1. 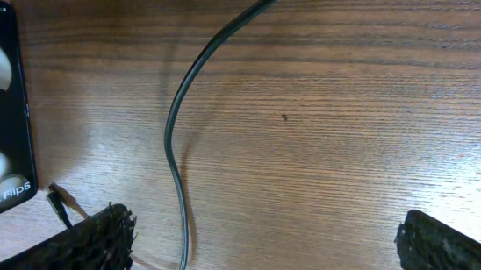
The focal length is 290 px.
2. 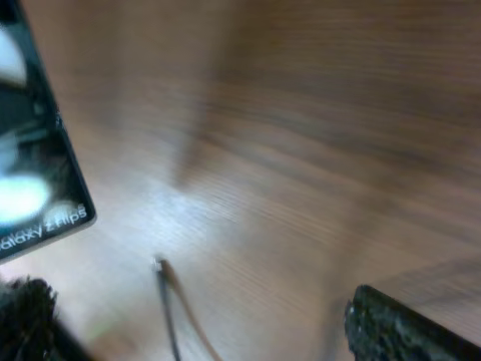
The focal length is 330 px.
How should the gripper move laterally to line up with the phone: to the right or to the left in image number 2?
left

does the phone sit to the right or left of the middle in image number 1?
left

